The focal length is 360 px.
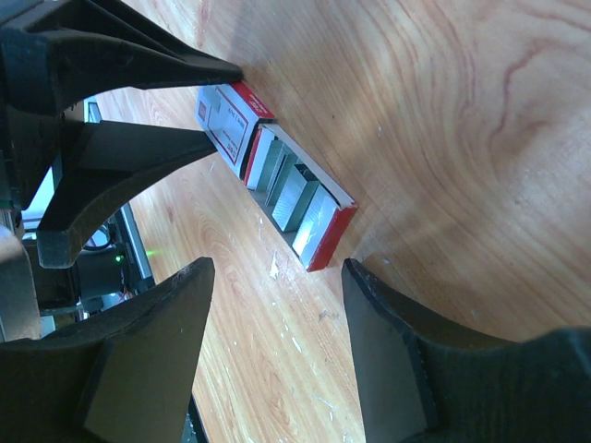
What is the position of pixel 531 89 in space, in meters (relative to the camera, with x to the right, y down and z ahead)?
(0.061, -0.033, 0.091)

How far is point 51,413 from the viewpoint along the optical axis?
0.180 ft

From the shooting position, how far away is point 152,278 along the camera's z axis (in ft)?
1.407

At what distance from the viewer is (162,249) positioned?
1.224 ft

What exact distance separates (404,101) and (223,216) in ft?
0.513

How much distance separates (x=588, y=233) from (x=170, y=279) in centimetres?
11.6

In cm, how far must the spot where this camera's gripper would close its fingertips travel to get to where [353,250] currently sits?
3.2

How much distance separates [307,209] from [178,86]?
84 mm

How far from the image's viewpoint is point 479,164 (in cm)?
10.4

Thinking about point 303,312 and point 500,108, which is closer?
point 500,108

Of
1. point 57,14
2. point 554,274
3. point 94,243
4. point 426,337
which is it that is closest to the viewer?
point 426,337

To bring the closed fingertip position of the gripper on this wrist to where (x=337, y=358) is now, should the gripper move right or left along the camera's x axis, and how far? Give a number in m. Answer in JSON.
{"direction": "right", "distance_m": 0.027}

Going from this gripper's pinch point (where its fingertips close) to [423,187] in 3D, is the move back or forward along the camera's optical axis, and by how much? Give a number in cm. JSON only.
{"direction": "back", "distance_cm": 2.9}

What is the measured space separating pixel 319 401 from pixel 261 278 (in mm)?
73

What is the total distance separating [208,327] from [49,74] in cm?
23.2

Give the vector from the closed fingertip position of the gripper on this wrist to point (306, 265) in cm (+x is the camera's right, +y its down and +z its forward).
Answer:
(1.2, 0.1, 1.1)

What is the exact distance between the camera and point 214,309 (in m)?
0.279

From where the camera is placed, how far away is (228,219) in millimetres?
240

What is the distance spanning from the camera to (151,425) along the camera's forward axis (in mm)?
86

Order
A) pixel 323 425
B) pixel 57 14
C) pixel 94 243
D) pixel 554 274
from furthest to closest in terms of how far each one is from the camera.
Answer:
pixel 94 243
pixel 323 425
pixel 57 14
pixel 554 274

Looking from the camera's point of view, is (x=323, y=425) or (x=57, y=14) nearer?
(x=57, y=14)

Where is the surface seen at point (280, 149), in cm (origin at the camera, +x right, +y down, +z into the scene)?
(-0.6, -3.3, 16.9)

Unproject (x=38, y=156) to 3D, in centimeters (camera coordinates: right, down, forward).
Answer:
(-9.4, -2.3, 13.2)

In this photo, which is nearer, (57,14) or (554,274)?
(554,274)

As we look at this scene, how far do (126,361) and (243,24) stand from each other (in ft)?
0.605

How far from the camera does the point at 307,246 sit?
0.518 feet

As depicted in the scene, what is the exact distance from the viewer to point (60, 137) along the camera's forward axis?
157 mm
